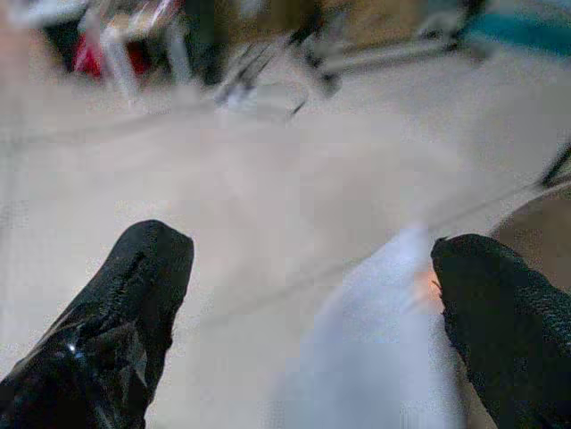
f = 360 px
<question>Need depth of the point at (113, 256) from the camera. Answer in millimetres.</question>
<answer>76 millimetres or so.</answer>
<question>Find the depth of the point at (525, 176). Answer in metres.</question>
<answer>Around 0.97 metres.</answer>
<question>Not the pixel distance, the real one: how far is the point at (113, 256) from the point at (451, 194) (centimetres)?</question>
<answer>It comes to 98 centimetres.</answer>
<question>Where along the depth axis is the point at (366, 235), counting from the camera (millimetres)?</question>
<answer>875 millimetres.</answer>
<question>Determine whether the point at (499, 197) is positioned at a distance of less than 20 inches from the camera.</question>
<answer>no</answer>
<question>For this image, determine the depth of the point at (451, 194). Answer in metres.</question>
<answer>The camera is 0.94 metres from the point at (451, 194).</answer>
